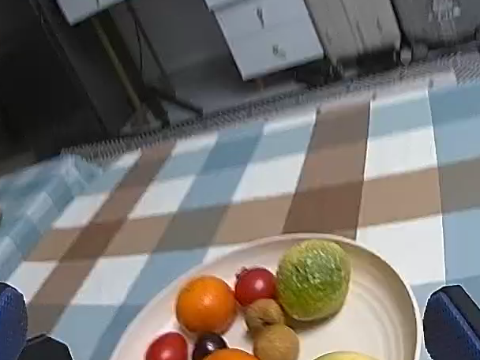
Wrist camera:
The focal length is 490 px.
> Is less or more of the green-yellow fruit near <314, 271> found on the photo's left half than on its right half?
Less
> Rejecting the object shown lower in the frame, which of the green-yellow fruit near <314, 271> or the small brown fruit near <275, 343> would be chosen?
The green-yellow fruit
